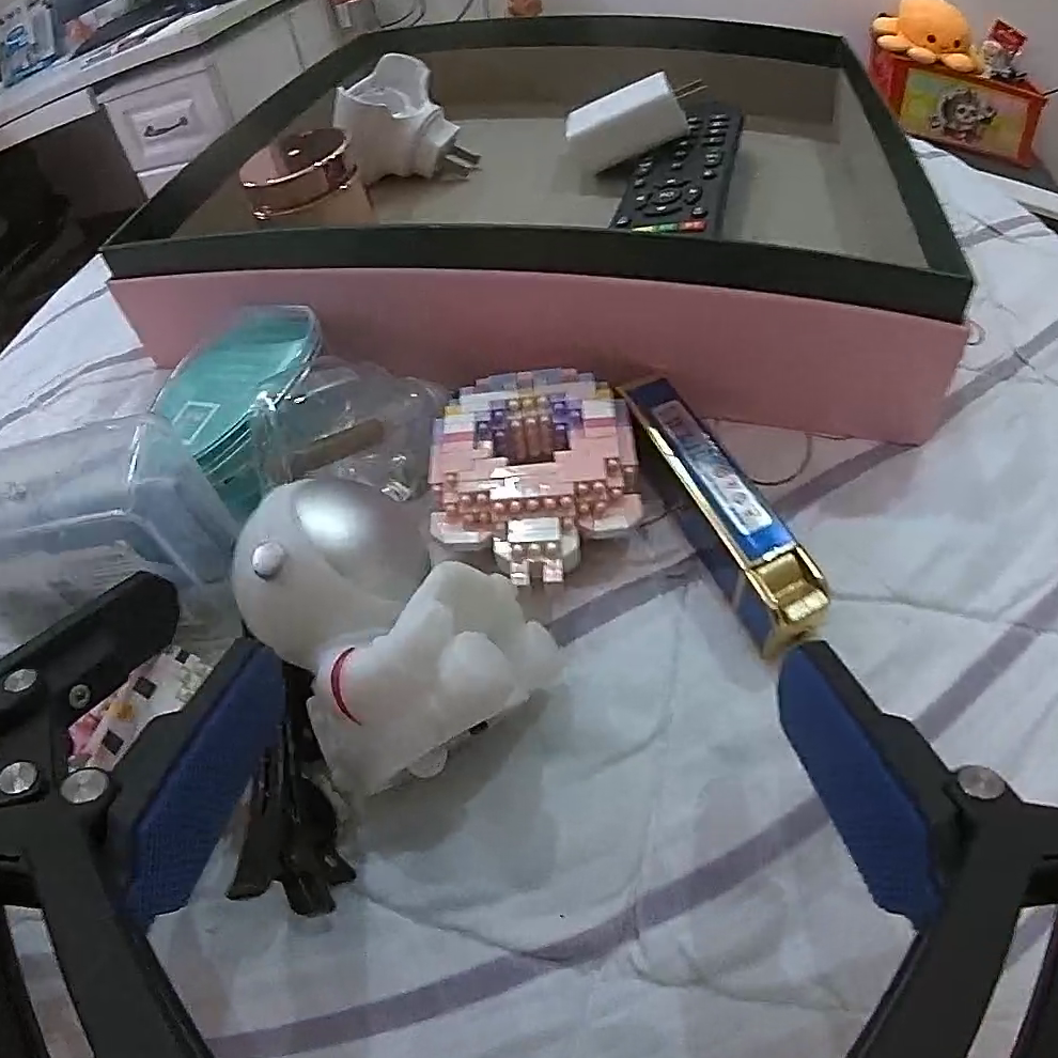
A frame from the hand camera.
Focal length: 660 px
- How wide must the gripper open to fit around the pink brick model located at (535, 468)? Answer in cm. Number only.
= 5.0
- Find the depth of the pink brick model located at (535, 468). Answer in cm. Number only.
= 15.7
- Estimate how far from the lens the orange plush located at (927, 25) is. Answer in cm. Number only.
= 77.8
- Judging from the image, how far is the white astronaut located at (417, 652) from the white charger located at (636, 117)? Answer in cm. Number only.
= 24.0
